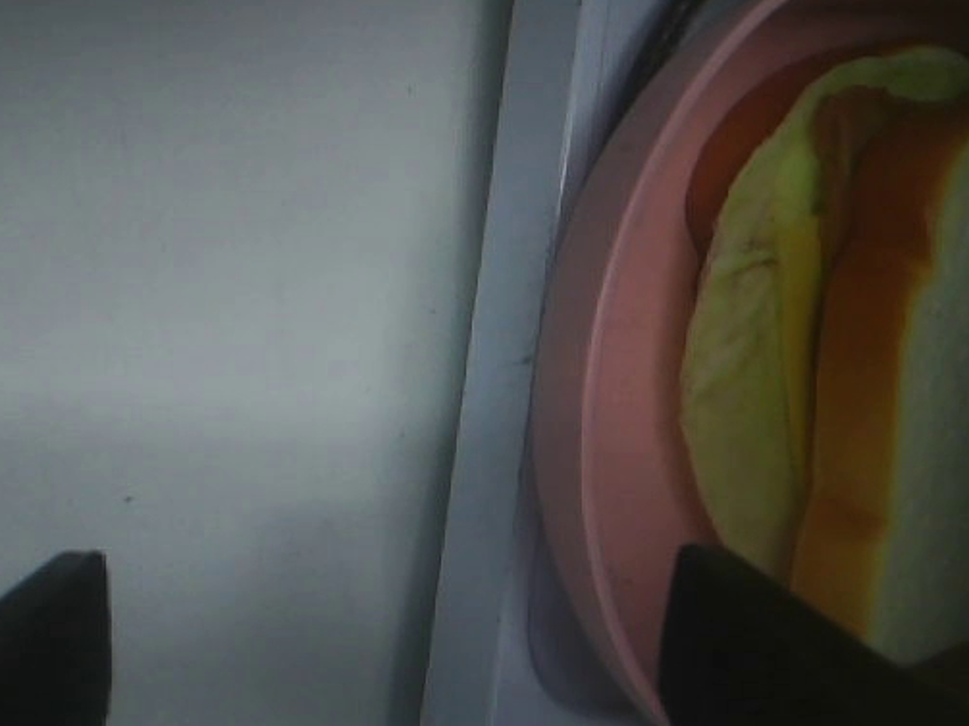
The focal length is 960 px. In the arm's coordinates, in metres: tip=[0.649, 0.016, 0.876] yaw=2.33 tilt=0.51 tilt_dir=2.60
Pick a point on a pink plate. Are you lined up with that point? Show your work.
Pink plate: pixel (617, 493)
Going straight down, the gripper lands at: (121, 386)
Offset right in the image ≈ 0.103 m
Offset up in the image ≈ -0.026 m
Image right, in the arm's axes = (cos(yaw), sin(yaw)) = (cos(2.33), sin(2.33)) = (-0.688, 0.725)
Image up, in the arm's axes = (-sin(yaw), cos(yaw)) = (-0.725, -0.688)
Move = offset right · image right + offset up · image up = 0.103 · (-0.688, 0.725) + (-0.026) · (-0.725, -0.688) = (-0.052, 0.093) m
New position = tip + move = (0.649, 0.016) + (-0.052, 0.093) = (0.597, 0.109) m
Distance to move = √((-0.052)² + 0.093²) = 0.107 m
Lined up (within 0.02 m)? 0.107 ≥ 0.02, so no
